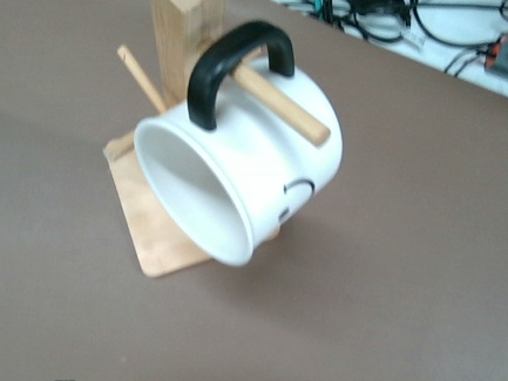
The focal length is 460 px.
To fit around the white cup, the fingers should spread 12.1 cm.
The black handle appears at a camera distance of 20.1 cm.
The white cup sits 21.5 cm from the camera.
